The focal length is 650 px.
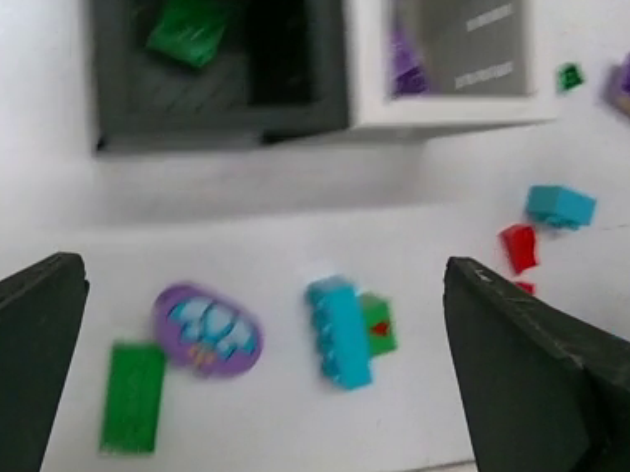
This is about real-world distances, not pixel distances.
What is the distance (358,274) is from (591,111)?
0.214m

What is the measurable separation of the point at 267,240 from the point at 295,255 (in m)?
0.021

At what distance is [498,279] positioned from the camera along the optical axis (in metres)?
0.126

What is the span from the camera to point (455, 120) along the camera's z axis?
0.294m

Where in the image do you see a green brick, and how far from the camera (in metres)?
(193, 24), 0.333 metres

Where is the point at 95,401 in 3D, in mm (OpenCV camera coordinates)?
(-128, 96, 378)

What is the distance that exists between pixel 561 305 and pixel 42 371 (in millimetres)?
424

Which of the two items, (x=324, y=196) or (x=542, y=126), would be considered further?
(x=542, y=126)

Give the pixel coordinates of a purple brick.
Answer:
(405, 58)

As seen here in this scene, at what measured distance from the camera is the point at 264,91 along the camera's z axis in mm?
346

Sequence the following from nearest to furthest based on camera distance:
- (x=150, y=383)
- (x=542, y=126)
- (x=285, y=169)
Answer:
1. (x=150, y=383)
2. (x=285, y=169)
3. (x=542, y=126)

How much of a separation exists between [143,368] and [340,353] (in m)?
0.116

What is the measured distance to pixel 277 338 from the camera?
16.22 inches

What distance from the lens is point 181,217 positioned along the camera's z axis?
0.387m

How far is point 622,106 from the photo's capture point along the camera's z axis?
477 mm

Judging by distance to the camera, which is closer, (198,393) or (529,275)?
(198,393)

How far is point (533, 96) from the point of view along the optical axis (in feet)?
1.010

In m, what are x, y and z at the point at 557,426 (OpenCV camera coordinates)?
(0.033, 0.026, 0.091)

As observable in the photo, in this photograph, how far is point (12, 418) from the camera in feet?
0.371
